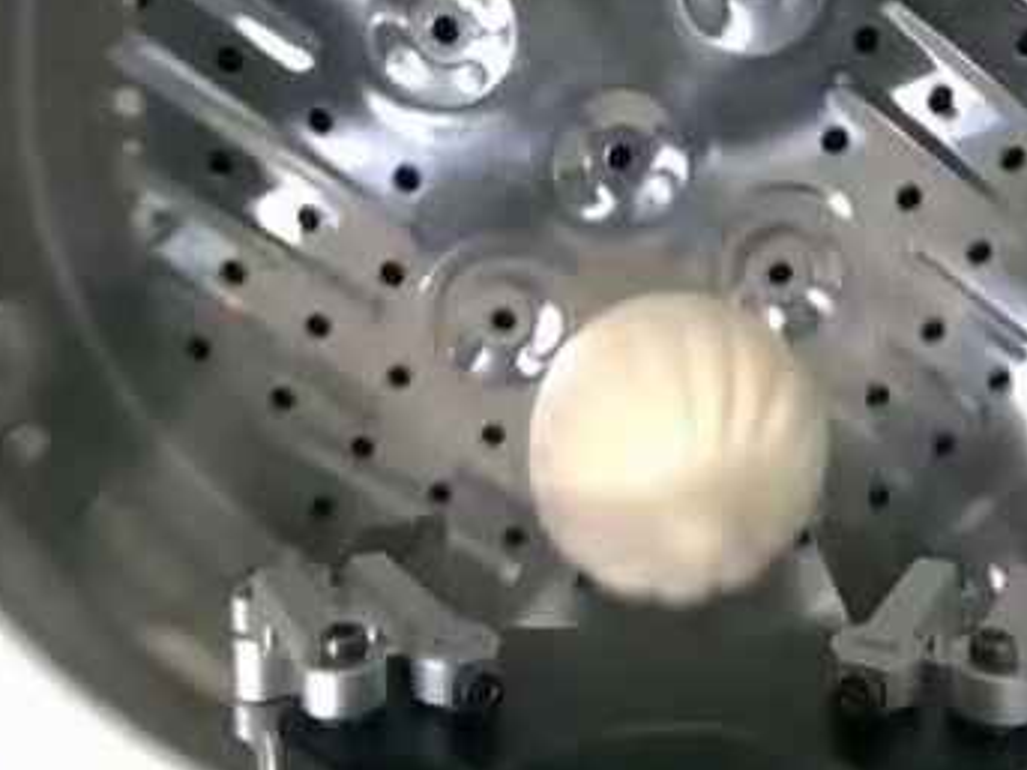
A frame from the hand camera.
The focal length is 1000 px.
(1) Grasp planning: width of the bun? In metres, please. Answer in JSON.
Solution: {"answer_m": 0.070}
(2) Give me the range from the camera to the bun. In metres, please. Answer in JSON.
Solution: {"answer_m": 0.228}
